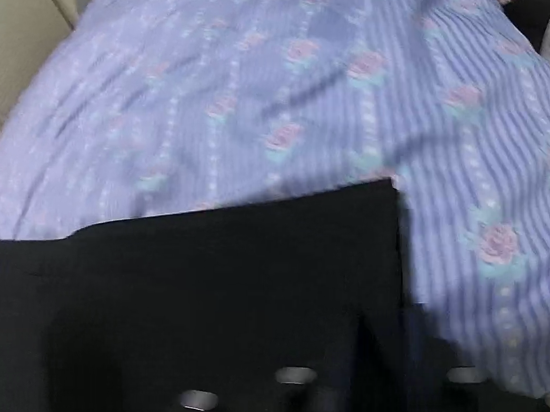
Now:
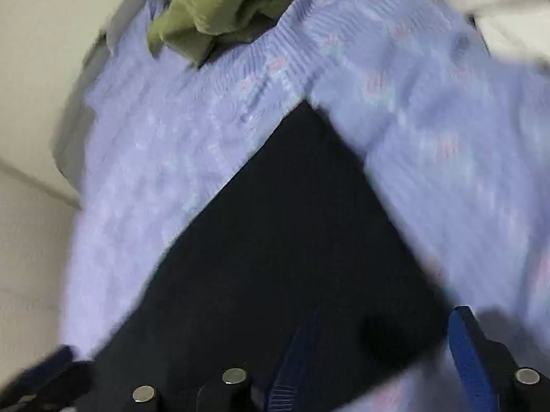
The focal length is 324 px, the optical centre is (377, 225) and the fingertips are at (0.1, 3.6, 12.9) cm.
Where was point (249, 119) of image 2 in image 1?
[284, 117]
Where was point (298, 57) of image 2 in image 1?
[404, 77]
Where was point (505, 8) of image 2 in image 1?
out of view
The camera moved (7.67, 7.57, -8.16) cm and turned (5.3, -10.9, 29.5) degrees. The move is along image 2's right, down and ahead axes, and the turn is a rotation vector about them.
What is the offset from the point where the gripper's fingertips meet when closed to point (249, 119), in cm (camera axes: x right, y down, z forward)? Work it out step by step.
In image 1: (284, 117)
Lens distortion: too large to triangulate
Estimated depth ≈ 25.4 cm
Right of the camera ≈ -11.1 cm
Down from the camera ≈ -9.2 cm
Offset = (right, down, depth) - fingertips = (-11.1, -9.2, 25.4) - (0.1, 3.6, 12.9) = (-11.2, -12.8, 12.5) cm
Would closing now pinch that exact spot? no
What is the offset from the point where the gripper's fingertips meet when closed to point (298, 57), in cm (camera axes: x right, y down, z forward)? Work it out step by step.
In image 1: (404, 77)
Lens distortion: too large to triangulate
Estimated depth ≈ 24.5 cm
Right of the camera ≈ -6.8 cm
Down from the camera ≈ -14.5 cm
Offset = (right, down, depth) - fingertips = (-6.8, -14.5, 24.5) - (0.1, 3.6, 12.9) = (-6.9, -18.1, 11.6) cm
Would closing now pinch that exact spot? no
